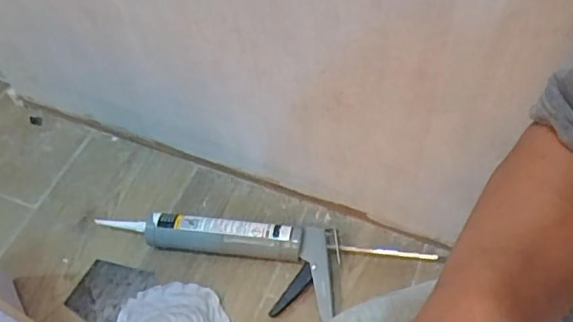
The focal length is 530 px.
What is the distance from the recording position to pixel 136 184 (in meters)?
0.935

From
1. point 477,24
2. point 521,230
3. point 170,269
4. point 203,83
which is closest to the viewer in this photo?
point 521,230

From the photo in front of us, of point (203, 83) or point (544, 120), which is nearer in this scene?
point (544, 120)

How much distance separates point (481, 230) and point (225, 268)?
0.597 meters

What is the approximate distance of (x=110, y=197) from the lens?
36.16 inches

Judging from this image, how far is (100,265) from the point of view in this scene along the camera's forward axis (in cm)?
84.3

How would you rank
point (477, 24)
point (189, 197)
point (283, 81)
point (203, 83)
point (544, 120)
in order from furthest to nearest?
point (189, 197)
point (203, 83)
point (283, 81)
point (477, 24)
point (544, 120)

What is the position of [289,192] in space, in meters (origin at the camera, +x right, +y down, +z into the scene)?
(0.007, 0.053, 0.879)

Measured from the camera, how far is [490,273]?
0.248 m

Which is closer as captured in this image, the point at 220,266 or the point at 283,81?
the point at 283,81

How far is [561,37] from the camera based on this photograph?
1.391ft

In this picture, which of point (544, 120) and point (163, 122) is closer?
point (544, 120)

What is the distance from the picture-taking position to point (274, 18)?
0.564 m

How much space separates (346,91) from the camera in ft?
2.007

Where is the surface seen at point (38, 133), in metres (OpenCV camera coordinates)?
(-0.426, -0.046, 0.976)

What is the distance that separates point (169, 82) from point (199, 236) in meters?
0.230

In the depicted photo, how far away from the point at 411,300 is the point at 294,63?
35.1 centimetres

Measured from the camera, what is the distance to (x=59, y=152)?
3.165 ft

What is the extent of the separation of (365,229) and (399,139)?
24.6cm

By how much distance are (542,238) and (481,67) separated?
0.873ft

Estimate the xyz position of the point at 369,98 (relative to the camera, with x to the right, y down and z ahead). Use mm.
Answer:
(97, -72, 602)

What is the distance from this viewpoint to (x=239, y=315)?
779 millimetres

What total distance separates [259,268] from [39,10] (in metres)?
0.466
